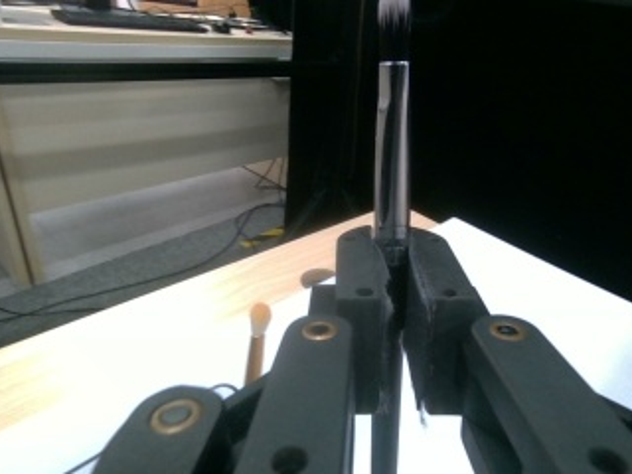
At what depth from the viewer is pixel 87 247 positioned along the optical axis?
5.279ft

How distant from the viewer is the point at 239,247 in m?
1.819

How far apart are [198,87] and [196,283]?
126.4 centimetres

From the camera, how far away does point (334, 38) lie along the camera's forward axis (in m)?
1.302

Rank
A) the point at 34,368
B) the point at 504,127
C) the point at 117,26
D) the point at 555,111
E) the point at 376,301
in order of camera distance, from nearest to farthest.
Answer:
the point at 376,301 < the point at 34,368 < the point at 555,111 < the point at 504,127 < the point at 117,26

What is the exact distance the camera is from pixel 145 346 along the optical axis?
375 millimetres

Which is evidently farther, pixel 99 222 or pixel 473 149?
pixel 99 222

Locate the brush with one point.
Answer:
(390, 149)

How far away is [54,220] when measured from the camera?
5.231 ft

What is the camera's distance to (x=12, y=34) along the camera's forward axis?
107.1 centimetres

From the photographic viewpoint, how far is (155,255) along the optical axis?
169.2 centimetres

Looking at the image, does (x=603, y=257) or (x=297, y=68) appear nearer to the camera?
(x=603, y=257)

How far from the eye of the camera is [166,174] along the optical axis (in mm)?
1613

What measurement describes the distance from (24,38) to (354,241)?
130.9cm

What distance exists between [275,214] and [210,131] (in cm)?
56.8

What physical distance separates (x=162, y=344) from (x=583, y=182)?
1.074 m

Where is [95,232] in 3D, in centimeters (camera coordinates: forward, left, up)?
(166.1, 81.9, 1.8)

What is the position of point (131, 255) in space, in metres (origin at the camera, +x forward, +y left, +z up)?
(1.672, 0.693, -0.071)
